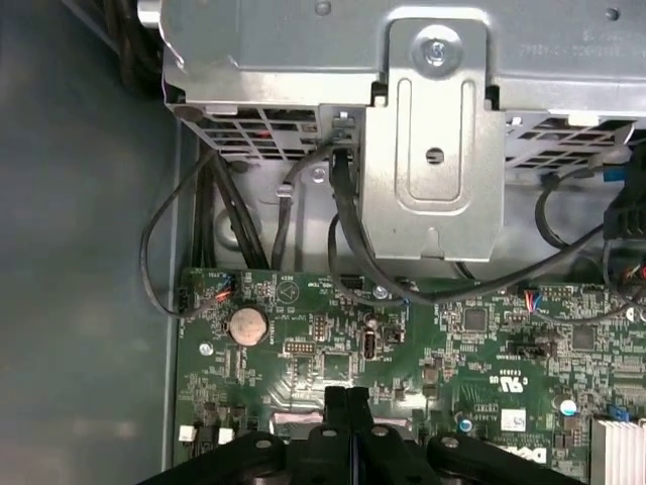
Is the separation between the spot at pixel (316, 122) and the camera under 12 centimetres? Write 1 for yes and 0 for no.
0
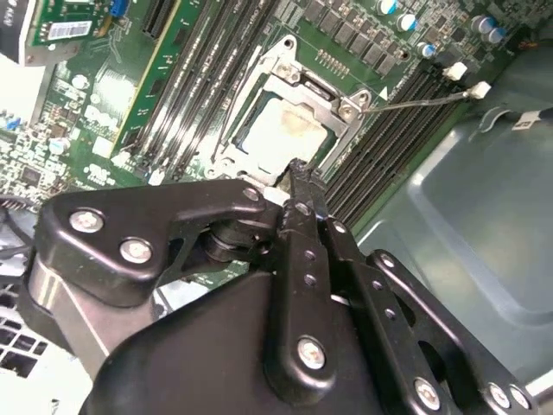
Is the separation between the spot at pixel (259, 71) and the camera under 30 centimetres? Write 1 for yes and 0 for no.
1
